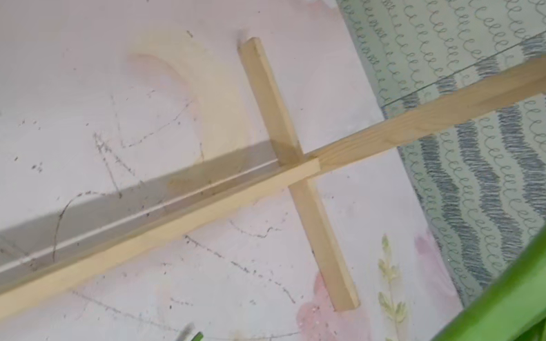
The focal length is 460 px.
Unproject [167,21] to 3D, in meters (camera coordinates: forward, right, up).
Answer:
(0.427, -0.104, 0.135)

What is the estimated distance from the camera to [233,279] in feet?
1.32

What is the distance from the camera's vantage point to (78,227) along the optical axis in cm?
31.2

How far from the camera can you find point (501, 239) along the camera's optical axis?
0.71 meters

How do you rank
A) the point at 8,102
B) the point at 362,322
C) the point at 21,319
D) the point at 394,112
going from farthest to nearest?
the point at 394,112 → the point at 362,322 → the point at 8,102 → the point at 21,319

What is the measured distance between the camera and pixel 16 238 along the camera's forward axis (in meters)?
0.28

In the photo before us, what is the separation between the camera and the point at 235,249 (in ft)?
1.36

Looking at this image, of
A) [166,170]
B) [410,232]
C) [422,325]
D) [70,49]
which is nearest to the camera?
[70,49]

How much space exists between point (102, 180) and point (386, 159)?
1.377ft

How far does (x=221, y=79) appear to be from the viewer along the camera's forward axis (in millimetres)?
459

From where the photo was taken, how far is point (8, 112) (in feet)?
0.97

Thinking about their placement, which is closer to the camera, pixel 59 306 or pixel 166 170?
pixel 59 306

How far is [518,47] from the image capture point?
63.7 centimetres

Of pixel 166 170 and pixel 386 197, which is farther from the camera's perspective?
pixel 386 197

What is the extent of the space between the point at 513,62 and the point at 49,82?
0.58 meters

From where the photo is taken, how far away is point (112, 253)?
278 millimetres

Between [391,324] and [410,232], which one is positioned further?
[410,232]

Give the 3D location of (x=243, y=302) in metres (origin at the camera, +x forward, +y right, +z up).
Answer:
(0.404, -0.029, -0.104)

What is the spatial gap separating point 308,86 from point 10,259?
15.32 inches

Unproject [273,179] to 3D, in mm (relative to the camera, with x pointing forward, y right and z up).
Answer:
(403, -4, -6)

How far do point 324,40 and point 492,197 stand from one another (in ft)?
1.03

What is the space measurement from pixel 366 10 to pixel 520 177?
0.31 meters

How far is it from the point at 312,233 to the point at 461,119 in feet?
0.58
